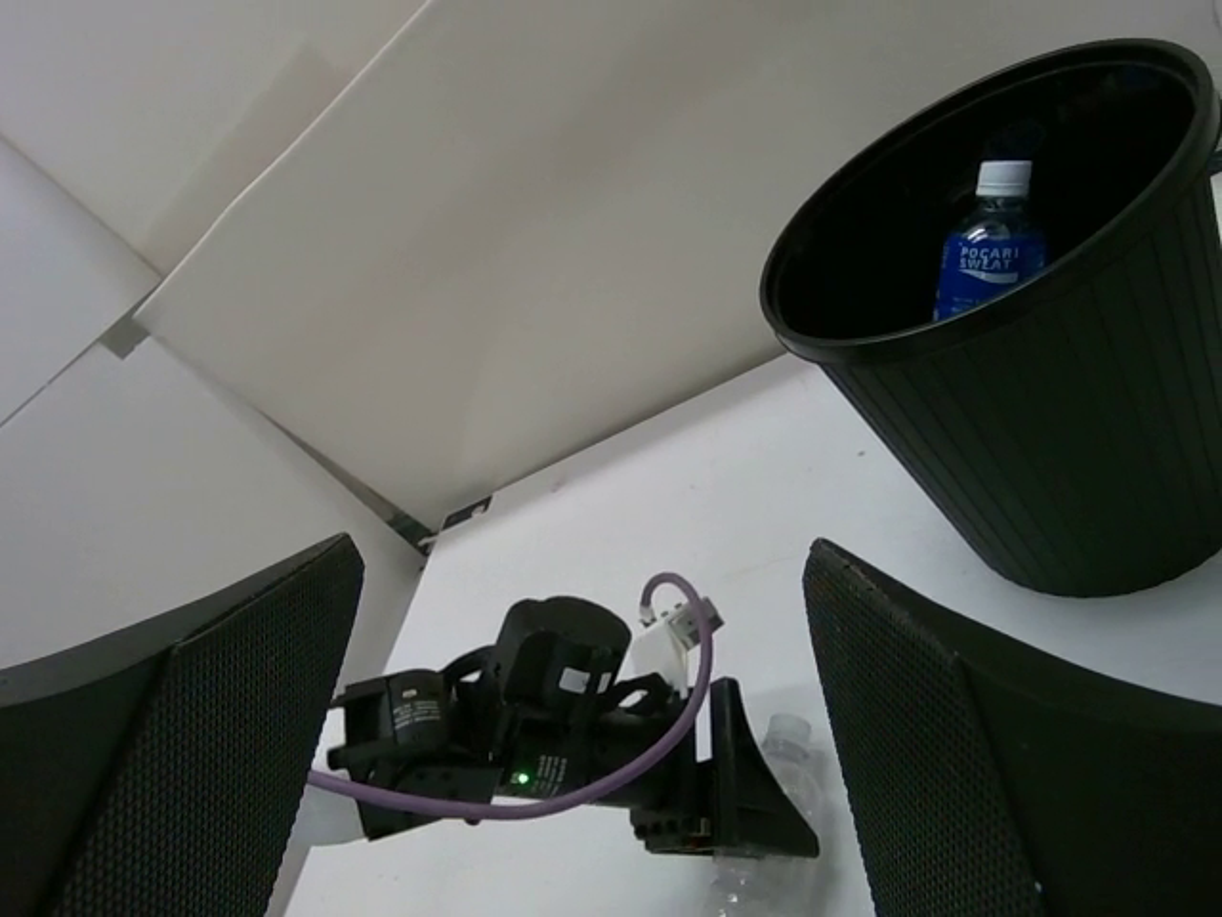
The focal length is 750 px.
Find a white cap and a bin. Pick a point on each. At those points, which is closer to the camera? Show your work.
White cap: pixel (1007, 176), depth ≈ 46.6 cm
Bin: pixel (1054, 415), depth ≈ 37.8 cm
Comparison: 37.8 < 46.6
Closer to the camera: bin
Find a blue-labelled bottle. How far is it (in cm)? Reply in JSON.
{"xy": [995, 249], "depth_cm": 47.0}
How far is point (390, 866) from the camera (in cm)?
76.9
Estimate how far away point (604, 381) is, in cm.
99.5
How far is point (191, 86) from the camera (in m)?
0.83
